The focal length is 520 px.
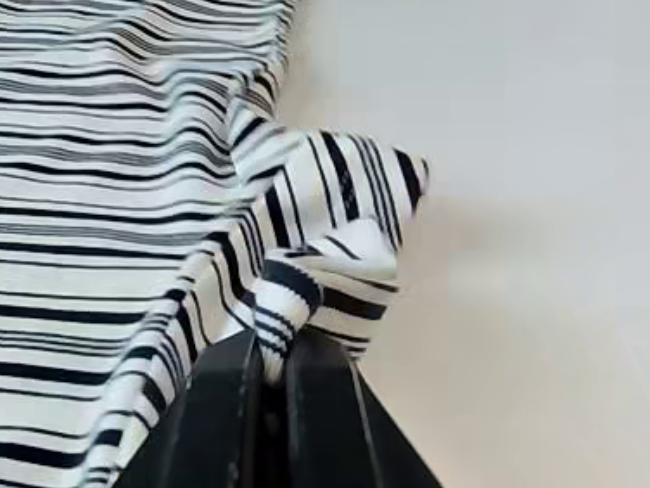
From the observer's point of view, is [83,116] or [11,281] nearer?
[11,281]

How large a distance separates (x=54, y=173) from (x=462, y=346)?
0.443ft

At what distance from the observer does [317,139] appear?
14.0 centimetres

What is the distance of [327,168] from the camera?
135 millimetres

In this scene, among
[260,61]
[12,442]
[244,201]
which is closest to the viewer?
[12,442]

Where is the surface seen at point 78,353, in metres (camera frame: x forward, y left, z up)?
(0.123, 0.061, -0.027)

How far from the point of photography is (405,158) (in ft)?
0.461

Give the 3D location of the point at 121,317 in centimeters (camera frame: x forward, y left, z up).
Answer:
(13.0, 5.2, -1.9)

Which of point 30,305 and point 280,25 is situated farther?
point 280,25

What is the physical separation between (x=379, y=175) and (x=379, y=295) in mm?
36

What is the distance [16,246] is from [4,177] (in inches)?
1.26

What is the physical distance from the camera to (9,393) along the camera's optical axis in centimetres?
11.5

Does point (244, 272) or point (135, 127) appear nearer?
point (244, 272)

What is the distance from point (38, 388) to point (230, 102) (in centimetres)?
11.8

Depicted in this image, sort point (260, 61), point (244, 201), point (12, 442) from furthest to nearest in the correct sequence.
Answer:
point (260, 61) > point (244, 201) > point (12, 442)

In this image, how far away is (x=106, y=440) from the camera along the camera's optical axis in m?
0.107

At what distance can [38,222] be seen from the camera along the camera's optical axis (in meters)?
0.152

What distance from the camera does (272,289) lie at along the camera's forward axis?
0.092m

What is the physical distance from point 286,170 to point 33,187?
85 mm

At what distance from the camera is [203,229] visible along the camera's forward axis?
14.8 cm

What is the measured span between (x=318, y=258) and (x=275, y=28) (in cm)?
17.2

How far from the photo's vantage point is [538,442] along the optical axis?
123 millimetres

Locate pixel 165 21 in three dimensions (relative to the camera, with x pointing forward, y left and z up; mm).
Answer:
(239, 71, 97)
